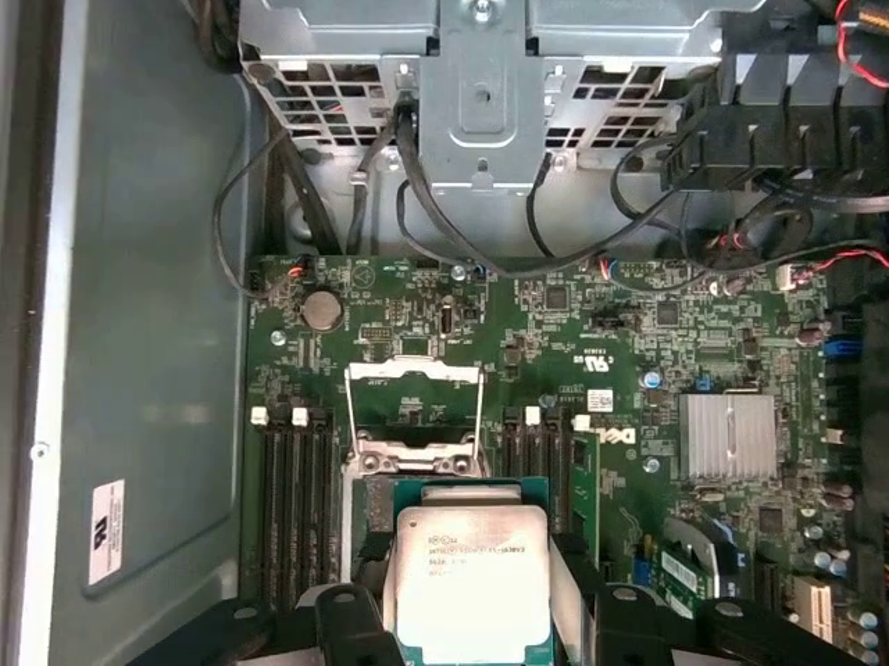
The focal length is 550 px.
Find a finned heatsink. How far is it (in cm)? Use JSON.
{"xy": [725, 437], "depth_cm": 27.2}
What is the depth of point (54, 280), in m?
0.142
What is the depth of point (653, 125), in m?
0.272
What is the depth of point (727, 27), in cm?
21.1
